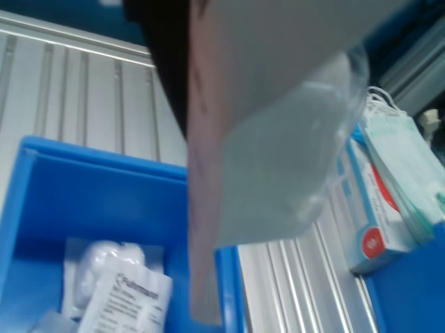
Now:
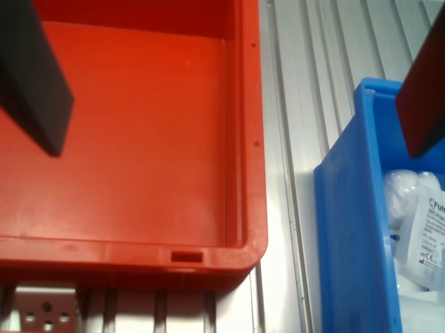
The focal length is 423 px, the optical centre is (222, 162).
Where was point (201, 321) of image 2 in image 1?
out of view
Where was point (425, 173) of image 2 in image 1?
[127, 245]
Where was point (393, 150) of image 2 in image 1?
[91, 220]
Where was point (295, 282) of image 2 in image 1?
out of view
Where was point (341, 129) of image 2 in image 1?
hidden
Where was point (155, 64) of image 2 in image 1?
out of view
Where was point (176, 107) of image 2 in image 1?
out of view
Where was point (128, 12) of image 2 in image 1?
out of view
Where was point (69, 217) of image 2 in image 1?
out of view
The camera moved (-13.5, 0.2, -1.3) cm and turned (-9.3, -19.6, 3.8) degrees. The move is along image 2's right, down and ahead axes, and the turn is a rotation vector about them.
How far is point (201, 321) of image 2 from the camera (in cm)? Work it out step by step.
Same point in image 1: out of view, so can't triangulate
Depth ≈ 34.1 cm
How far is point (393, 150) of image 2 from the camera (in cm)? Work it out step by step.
Same point in image 1: (91, 220)
Lens distortion: small
Corrected for the turn = (91, 220) rotated by (9.3, 19.6, -3.8) degrees = (242, 153)
Shift in x = 242 - 393 = -151 px
Pixels from centre = 242 - 222 = 20 px
Depth = (focal length × move right - pixels from centre × move ahead) / shift = (423 × (-13.5) - 20 × (-1.3)) / (-151) = (-5710.5 - (-26)) / (-151) = -5684.5 / (-151) = 37.6 cm
